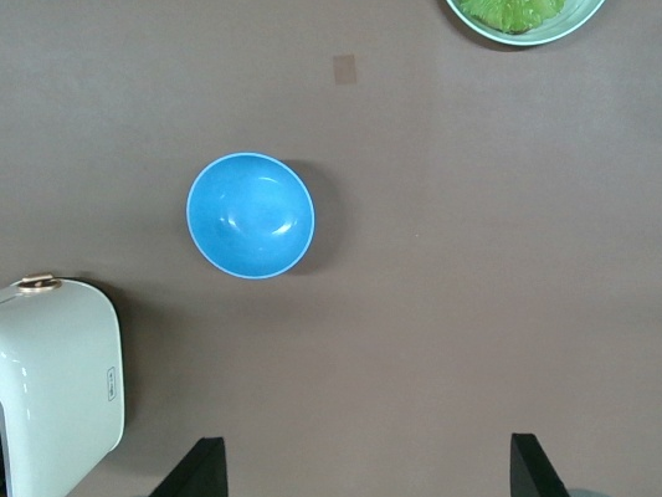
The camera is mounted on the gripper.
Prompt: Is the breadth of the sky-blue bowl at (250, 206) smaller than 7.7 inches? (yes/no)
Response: yes

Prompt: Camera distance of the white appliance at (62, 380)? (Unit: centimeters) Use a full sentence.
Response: From the viewpoint of this photo, the white appliance at (62, 380) is 48 centimeters away.

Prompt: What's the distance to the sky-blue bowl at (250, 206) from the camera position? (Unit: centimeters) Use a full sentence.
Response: Relative to the camera, the sky-blue bowl at (250, 206) sits at a depth of 55 centimeters.

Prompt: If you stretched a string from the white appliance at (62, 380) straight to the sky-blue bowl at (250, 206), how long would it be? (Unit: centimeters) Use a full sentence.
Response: From the white appliance at (62, 380) to the sky-blue bowl at (250, 206) it is 26 centimeters.

